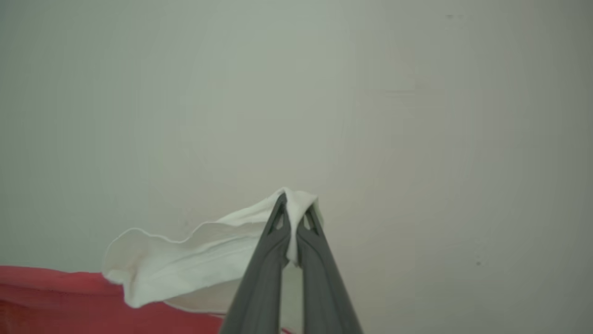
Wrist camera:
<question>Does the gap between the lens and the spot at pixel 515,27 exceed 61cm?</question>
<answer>No.</answer>
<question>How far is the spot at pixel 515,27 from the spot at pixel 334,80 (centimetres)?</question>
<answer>approx 24.6cm</answer>
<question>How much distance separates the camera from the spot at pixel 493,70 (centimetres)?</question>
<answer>28.8cm from the camera.</answer>
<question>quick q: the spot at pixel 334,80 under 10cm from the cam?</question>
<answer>No.</answer>
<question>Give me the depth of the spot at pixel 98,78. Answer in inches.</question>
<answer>Estimated at 13.8in.</answer>
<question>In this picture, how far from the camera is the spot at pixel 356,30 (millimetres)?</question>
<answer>I'd say 314mm.</answer>
